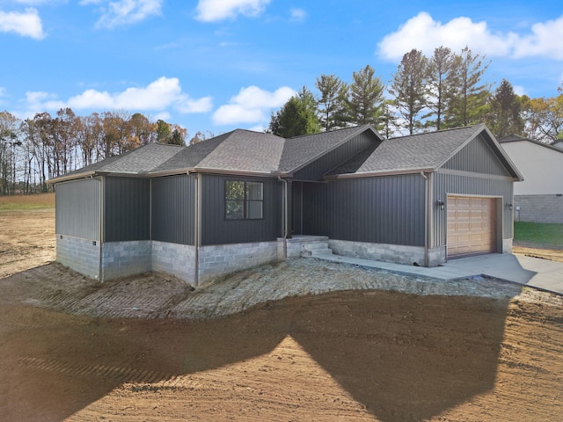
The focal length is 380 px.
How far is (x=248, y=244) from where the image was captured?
38.3 feet

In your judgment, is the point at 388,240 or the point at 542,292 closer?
the point at 542,292

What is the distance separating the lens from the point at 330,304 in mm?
8172

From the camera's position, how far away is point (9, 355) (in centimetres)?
716

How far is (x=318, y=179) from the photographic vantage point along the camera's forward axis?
1307cm

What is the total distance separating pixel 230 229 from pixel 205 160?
2.26 metres

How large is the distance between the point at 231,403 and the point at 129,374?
211cm

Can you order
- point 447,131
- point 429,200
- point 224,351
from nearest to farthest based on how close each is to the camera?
point 224,351, point 429,200, point 447,131

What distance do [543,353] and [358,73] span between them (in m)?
31.1

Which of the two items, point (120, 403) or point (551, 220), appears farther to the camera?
point (551, 220)

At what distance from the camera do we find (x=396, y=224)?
11242 millimetres

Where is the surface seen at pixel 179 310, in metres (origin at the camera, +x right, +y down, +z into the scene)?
(-2.55, 2.48, 9.41)

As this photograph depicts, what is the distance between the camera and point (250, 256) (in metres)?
11.7

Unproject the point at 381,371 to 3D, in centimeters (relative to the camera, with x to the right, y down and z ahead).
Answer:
(143, 230, 543)

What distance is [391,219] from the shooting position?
11359 mm

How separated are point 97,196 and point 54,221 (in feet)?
52.1

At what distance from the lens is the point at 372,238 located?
38.8 feet

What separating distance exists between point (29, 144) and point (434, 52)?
3804cm

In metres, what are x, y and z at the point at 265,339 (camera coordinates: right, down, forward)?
(-0.30, 2.40, 7.03)

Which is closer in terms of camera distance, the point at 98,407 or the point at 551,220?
the point at 98,407

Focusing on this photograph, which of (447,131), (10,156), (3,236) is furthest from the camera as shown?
(10,156)

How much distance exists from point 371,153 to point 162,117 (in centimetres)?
3217

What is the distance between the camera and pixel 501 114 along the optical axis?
3669cm
